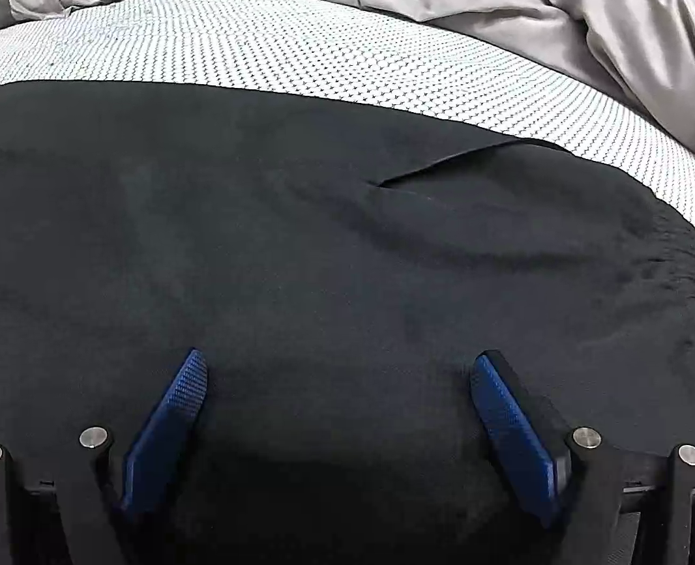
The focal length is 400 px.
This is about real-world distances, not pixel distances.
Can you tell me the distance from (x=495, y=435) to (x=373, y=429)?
3.7 centimetres

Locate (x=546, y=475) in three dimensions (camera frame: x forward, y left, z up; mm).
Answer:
(69, -42, -41)

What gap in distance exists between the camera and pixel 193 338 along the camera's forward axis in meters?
0.13

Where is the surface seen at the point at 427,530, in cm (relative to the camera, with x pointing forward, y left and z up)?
(9.7, -2.3, -7.1)

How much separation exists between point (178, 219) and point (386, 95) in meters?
0.19

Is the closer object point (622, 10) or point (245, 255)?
point (245, 255)

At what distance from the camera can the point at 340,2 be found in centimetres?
44.1

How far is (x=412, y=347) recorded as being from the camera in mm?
135

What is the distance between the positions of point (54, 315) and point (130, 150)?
0.10 meters

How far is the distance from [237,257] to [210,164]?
0.06m

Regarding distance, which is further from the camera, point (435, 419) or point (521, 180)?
point (521, 180)

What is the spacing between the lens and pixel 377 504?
103mm

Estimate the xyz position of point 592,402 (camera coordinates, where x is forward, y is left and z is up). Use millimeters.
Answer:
(125, -92, -47)

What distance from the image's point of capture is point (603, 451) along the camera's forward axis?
71 millimetres

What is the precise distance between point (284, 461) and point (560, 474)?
7.5 centimetres

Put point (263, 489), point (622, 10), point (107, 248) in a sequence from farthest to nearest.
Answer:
point (622, 10) > point (107, 248) > point (263, 489)

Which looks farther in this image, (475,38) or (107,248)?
(475,38)

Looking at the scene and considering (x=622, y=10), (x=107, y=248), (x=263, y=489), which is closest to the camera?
(x=263, y=489)

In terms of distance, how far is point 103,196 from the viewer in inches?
6.29

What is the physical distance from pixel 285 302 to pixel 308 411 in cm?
4.1

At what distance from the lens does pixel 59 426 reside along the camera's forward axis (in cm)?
10.0

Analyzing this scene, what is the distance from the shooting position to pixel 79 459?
6.4cm

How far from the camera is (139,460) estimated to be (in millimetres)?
72
